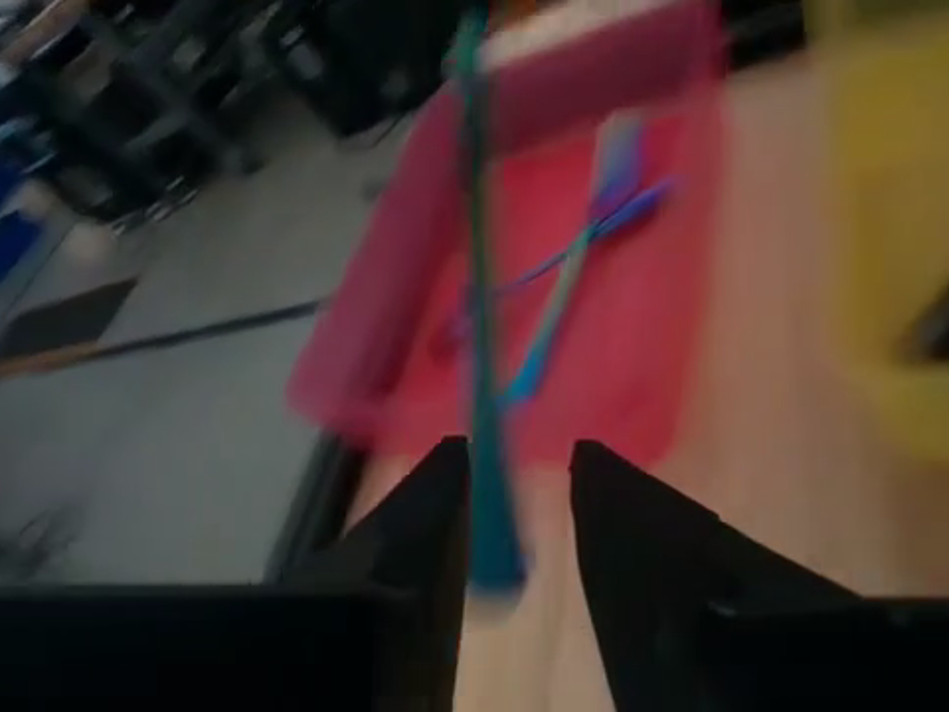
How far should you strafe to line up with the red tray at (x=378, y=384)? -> Left 0.068 meters
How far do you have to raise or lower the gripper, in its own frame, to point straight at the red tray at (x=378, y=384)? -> Down 0.083 meters
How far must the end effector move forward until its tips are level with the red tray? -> 0.246 meters
